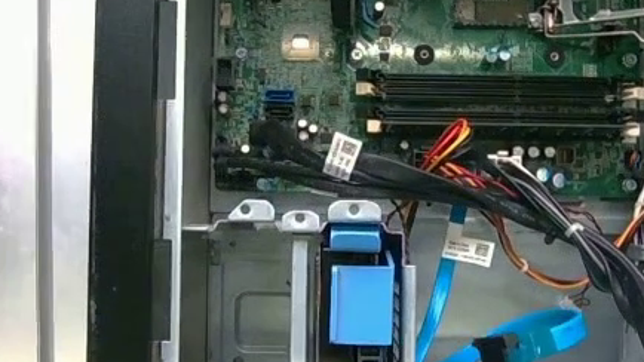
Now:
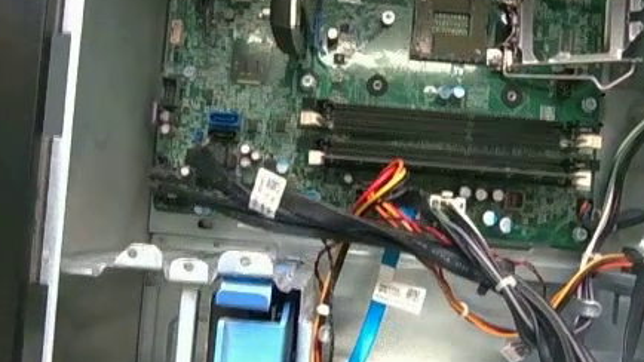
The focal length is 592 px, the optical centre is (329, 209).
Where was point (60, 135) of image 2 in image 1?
[173, 98]
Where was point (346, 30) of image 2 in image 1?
[390, 3]
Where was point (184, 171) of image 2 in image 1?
[245, 148]
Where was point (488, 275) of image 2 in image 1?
[557, 222]
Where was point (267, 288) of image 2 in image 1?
[375, 233]
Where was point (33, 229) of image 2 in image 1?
[156, 186]
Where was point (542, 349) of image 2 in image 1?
[615, 289]
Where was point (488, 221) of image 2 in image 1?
[542, 178]
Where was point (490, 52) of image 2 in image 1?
[531, 15]
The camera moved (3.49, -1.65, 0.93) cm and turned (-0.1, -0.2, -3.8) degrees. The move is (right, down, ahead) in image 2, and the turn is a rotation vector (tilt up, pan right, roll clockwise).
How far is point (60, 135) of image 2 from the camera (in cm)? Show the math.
Same point in image 1: (173, 98)
Lens distortion: small
Without the rotation = (173, 98) rotated by (0.1, 0.2, 3.8) degrees = (183, 87)
Disparity in x = 183 - 60 = 123 px
Pixels from centre = 183 - 329 = -146 px
Depth = (focal length · move right - pixels from centre · move ahead) / disparity = (592 · 3.49 - (-146) · 0.93) / 123 = (2066.08 - (-135.78)) / 123 = 2201.86 / 123 = 17.9 cm
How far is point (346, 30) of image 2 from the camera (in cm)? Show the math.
Same point in image 1: (390, 3)
Lens distortion: small
Without the rotation = (390, 3) rotated by (0.1, 0.2, 3.8) degrees = (406, 6)
Disparity in x = 406 - 346 = 60 px
Pixels from centre = 406 - 329 = 77 px
Depth = (focal length · move right - pixels from centre · move ahead) / disparity = (592 · 3.49 - 77 · 0.93) / 60 = (2066.08 - 71.61) / 60 = 1994.47 / 60 = 33.2 cm
